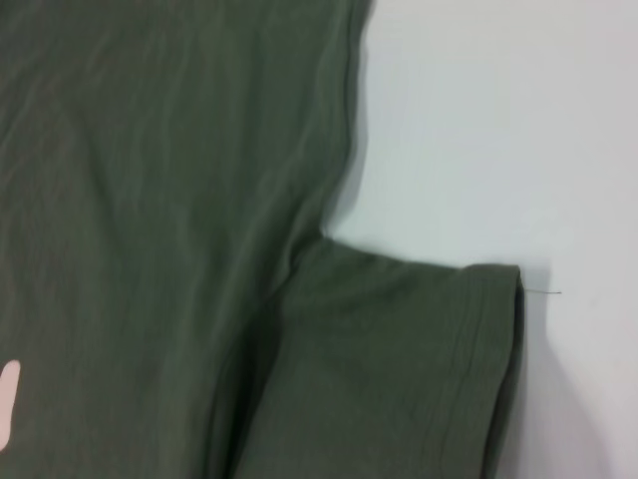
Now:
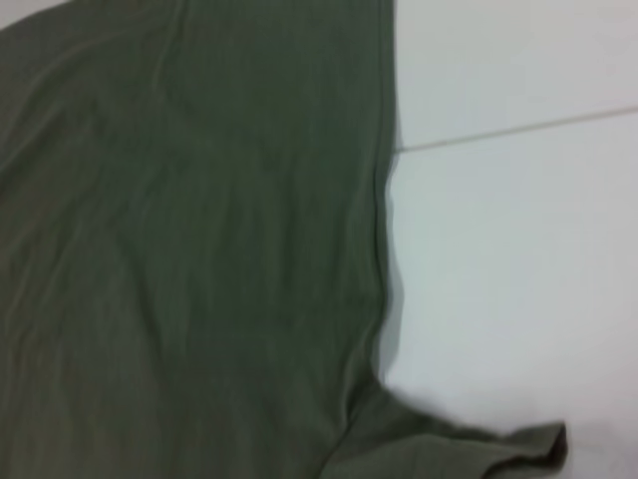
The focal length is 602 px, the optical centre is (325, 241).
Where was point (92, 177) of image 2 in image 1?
[44, 47]
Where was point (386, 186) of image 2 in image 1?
[359, 38]
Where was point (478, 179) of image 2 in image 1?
[461, 24]
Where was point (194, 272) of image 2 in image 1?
[149, 138]
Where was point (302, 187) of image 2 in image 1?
[268, 44]
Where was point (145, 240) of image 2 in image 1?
[97, 108]
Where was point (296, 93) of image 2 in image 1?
out of view
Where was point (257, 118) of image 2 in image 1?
out of view
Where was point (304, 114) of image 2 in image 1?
out of view
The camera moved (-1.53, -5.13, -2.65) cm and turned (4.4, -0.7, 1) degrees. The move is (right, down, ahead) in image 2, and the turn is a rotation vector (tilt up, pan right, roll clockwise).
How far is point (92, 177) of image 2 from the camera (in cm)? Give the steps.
Same point in image 1: (44, 47)
Lens distortion: small
Without the rotation = (44, 47) rotated by (-4.4, 0.7, -1) degrees = (56, 103)
Parallax in y = 103 − 177 = -74 px
Pixels from centre = 103 − 241 = -138 px
Depth = (focal length × move down − pixels from centre × move ahead) / parallax = (602 × (-5.13) − (-138) × (-2.65)) / (-74) = (-3088.26 − 365.7) / (-74) = -3453.96 / (-74) = 46.7 cm
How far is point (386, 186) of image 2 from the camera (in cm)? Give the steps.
Same point in image 1: (359, 38)
Lens distortion: small
Without the rotation = (359, 38) rotated by (-4.4, 0.7, -1) degrees = (362, 88)
Parallax in y = 88 − 186 = -98 px
Pixels from centre = 88 − 241 = -153 px
Depth = (focal length × move down − pixels from centre × move ahead) / parallax = (602 × (-5.13) − (-153) × (-2.65)) / (-98) = (-3088.26 − 405.45) / (-98) = -3493.71 / (-98) = 35.7 cm
